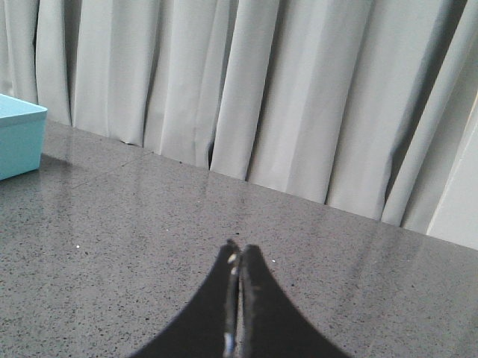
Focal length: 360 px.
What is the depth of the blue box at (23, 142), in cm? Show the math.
Real size ≈ 11.5 cm
Edges: (23, 101), (23, 172)
Apparent size = 172 − 101 = 71 px
Depth = focal length × real size / apparent size = 360 × 11.5 / 71 = 58.3 cm
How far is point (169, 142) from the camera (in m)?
0.770
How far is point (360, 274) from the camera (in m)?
0.510
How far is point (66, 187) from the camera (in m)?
0.577
